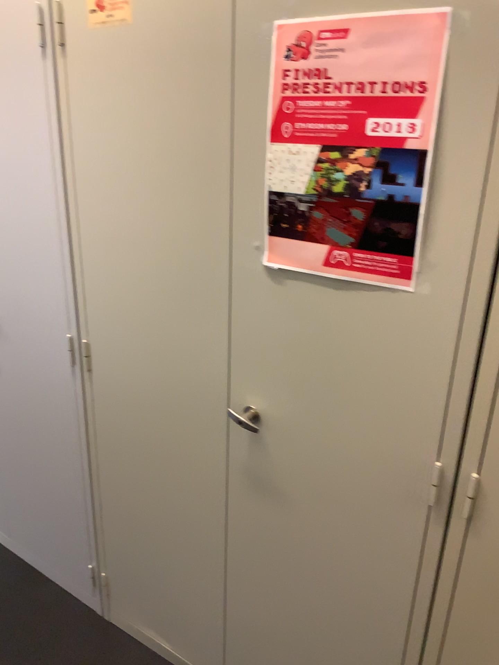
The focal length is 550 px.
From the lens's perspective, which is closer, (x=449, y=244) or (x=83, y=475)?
(x=449, y=244)

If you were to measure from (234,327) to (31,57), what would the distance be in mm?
819

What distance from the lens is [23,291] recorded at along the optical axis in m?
1.58

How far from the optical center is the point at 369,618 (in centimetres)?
119

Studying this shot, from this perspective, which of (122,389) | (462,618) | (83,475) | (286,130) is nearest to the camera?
(286,130)

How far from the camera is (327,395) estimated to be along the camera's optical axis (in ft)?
3.60

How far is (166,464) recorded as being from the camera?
4.72ft

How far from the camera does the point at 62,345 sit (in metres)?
1.56

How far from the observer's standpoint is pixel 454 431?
3.15 ft

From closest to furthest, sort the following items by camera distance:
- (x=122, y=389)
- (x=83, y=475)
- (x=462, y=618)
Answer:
1. (x=462, y=618)
2. (x=122, y=389)
3. (x=83, y=475)

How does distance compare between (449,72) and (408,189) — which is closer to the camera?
(449,72)

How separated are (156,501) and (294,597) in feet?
1.45

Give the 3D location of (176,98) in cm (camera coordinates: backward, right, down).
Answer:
(-111, -14, -45)

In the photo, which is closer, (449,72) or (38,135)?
(449,72)

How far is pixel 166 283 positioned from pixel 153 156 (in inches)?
10.9

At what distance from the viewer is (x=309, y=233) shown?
3.33 ft

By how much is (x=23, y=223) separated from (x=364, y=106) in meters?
1.00

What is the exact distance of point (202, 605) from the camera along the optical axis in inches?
59.8

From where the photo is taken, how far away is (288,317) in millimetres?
1099

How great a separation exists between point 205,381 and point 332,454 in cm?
34

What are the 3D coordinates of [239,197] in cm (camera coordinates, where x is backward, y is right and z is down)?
(-108, -2, -25)

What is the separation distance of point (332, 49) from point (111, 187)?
600 millimetres

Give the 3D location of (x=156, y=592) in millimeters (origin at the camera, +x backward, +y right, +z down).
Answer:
(-1633, -273, 787)
